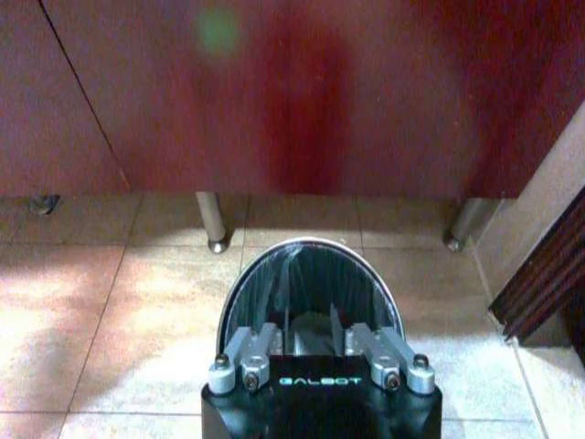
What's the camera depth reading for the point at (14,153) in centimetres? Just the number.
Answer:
51.7
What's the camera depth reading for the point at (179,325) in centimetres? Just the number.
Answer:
63.7
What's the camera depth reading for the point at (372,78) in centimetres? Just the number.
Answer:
42.7
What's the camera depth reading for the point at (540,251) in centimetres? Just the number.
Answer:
52.4
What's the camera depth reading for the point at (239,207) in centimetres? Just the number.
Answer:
80.7
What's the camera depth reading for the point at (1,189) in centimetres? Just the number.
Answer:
57.1
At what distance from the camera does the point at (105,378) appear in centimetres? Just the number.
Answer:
58.2
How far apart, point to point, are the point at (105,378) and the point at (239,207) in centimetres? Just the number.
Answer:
41.3
